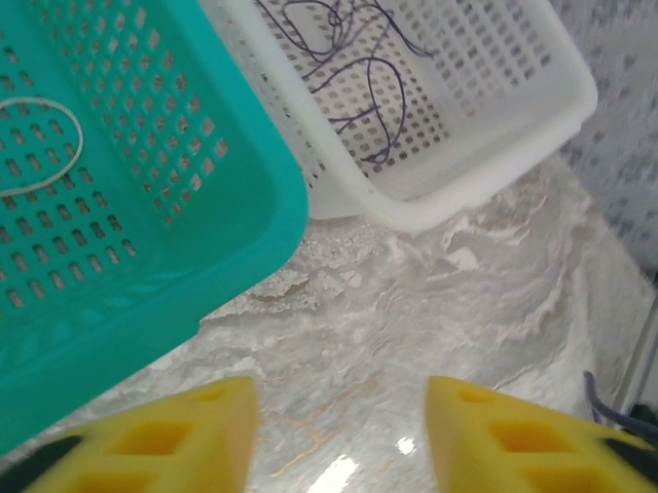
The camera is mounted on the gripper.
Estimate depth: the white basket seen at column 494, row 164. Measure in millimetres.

It's 214 millimetres away.

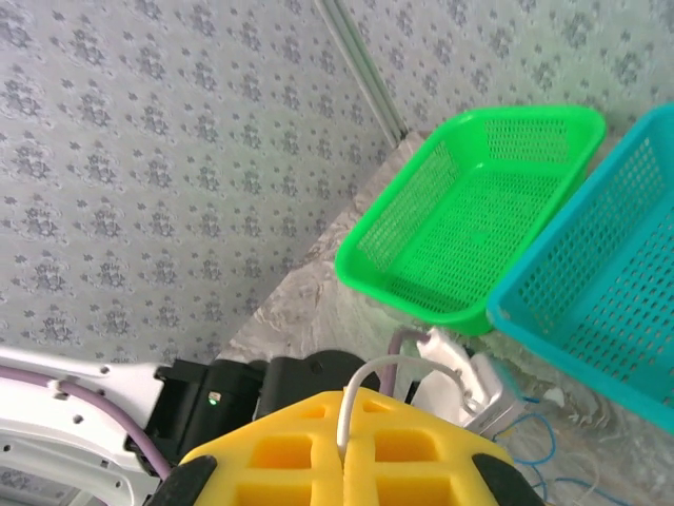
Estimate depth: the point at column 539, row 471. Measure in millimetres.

It's 397 millimetres away.

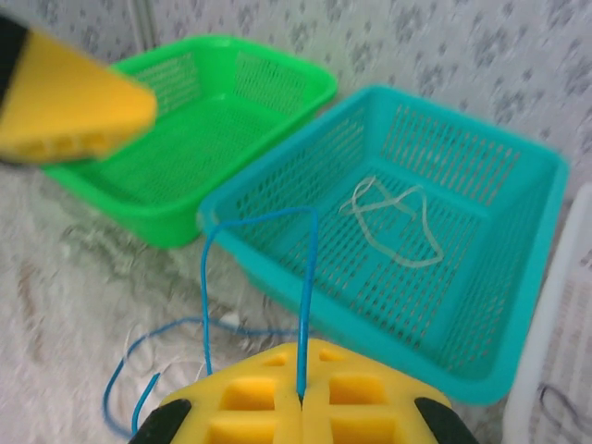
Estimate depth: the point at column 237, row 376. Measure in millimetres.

It's 73 millimetres away.

